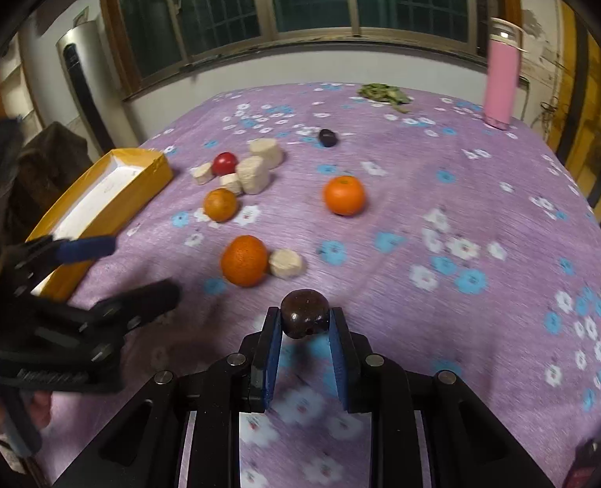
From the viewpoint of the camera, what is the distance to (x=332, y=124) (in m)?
0.33

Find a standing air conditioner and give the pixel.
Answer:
(79,80)

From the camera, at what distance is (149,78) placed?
4.192 ft

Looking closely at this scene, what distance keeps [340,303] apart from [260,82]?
1.38m

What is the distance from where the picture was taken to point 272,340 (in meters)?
0.09

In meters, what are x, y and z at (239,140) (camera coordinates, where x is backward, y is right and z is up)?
(-0.340, -0.094, 0.160)

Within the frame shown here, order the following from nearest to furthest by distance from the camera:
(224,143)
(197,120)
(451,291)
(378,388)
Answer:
(378,388) → (451,291) → (224,143) → (197,120)

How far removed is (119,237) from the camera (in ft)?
0.77

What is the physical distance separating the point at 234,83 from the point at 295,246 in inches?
55.72

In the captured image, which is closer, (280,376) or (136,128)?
(280,376)

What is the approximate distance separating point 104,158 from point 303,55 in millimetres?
1072

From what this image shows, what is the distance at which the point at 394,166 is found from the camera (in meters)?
0.24

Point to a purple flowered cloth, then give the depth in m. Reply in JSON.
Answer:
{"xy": [461, 178], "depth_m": 0.219}

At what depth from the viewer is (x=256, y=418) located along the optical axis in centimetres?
10.7

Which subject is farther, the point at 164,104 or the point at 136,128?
the point at 136,128

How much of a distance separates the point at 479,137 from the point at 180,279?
1.498 feet

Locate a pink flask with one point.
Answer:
(501,74)

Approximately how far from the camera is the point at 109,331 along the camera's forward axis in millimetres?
63

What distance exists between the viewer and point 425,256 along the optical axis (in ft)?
0.53

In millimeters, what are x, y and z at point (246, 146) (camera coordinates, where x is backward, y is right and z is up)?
(-321, -78, 141)
